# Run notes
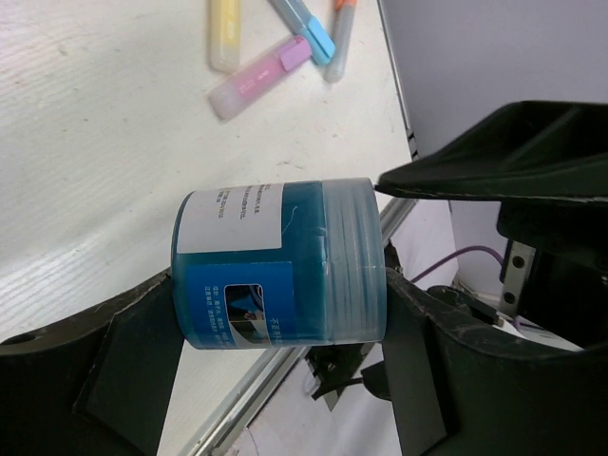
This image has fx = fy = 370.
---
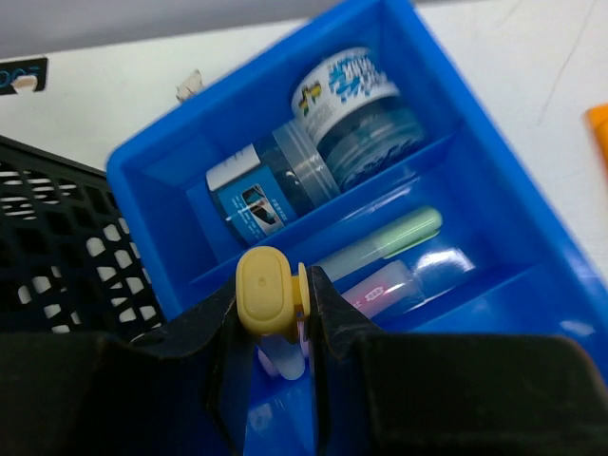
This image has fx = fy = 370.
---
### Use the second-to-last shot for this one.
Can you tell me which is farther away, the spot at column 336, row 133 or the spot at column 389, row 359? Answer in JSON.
{"estimate": "spot at column 336, row 133"}

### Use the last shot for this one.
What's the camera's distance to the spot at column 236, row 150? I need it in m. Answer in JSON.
{"estimate_m": 0.268}

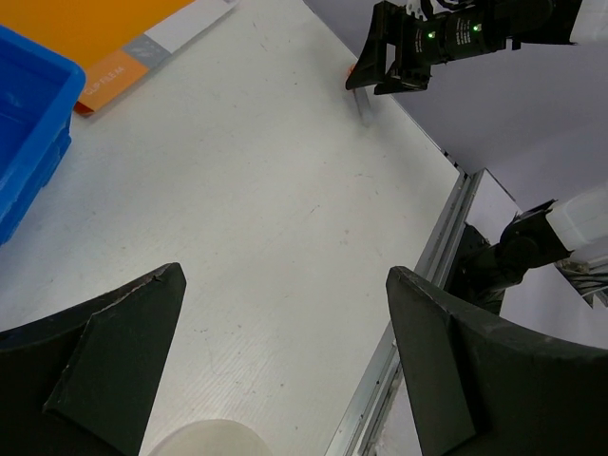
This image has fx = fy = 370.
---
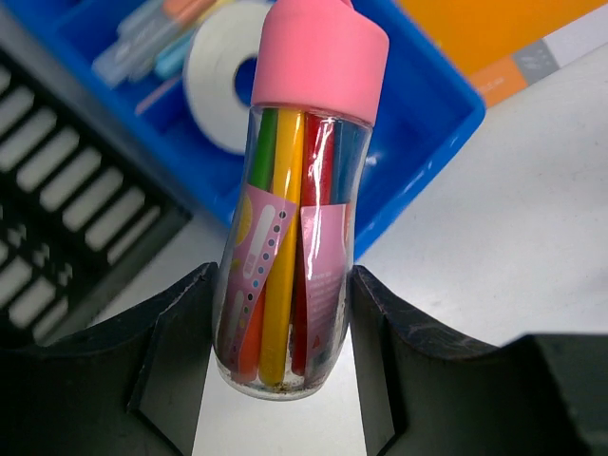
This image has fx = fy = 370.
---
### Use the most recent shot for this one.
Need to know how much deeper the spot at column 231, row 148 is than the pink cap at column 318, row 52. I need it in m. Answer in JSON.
{"estimate_m": 0.180}

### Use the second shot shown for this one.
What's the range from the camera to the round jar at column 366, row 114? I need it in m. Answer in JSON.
{"estimate_m": 0.209}

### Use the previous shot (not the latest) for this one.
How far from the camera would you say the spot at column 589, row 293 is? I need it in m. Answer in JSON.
{"estimate_m": 0.757}

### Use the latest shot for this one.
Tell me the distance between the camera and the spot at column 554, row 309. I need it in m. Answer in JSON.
{"estimate_m": 0.365}

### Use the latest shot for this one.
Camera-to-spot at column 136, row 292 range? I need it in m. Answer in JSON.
{"estimate_m": 0.307}

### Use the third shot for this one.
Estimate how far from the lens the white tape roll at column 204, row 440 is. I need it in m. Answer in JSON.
{"estimate_m": 0.284}

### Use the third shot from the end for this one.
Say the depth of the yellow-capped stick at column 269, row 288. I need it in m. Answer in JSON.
{"estimate_m": 0.094}

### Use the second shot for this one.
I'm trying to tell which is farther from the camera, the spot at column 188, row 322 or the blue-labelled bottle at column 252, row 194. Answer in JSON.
{"estimate": "blue-labelled bottle at column 252, row 194"}

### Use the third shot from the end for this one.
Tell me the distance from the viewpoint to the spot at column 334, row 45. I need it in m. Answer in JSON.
{"estimate_m": 0.216}

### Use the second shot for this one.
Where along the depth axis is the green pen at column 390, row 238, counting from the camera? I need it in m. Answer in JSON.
{"estimate_m": 0.242}

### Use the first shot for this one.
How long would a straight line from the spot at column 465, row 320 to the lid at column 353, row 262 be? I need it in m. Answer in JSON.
{"estimate_m": 0.039}

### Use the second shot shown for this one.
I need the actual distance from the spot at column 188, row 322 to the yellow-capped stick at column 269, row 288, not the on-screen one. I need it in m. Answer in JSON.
{"estimate_m": 0.021}

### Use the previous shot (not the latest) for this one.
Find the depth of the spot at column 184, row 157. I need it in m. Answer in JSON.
{"estimate_m": 0.384}

